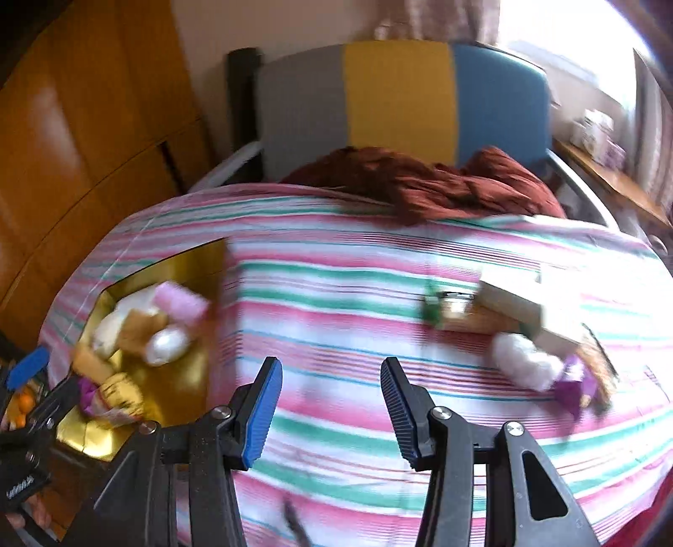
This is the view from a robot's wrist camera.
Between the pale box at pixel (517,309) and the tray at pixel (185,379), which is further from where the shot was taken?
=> the tray
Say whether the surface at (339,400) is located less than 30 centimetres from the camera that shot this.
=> yes
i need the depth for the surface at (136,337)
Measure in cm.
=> 25.6 centimetres
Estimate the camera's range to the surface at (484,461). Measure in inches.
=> 2.4 inches
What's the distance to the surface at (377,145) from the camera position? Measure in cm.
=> 79.3 centimetres
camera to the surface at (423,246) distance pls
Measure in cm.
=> 32.2 centimetres
